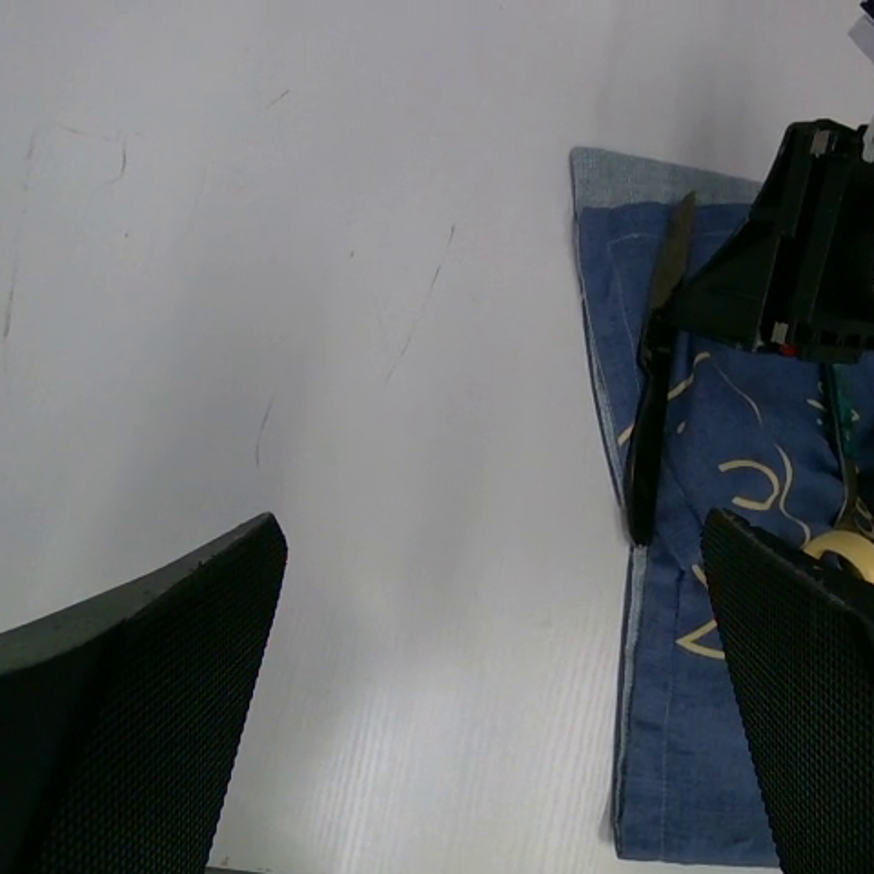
I need to know whether the dark knife at 658,346 is less than 140 millimetres from the hand's fingertips.
[A] Yes
[B] No
[B] No
Sideways adjustment for the dark blue cloth at 745,450?
[A] left by 128 millimetres
[B] right by 128 millimetres
[B] right by 128 millimetres
How far is the dark blue cloth at 745,450 in front of your fingers, counting only the gripper's forward direction?
[A] 316 millimetres
[B] 215 millimetres
[C] 465 millimetres
[D] 146 millimetres
[D] 146 millimetres
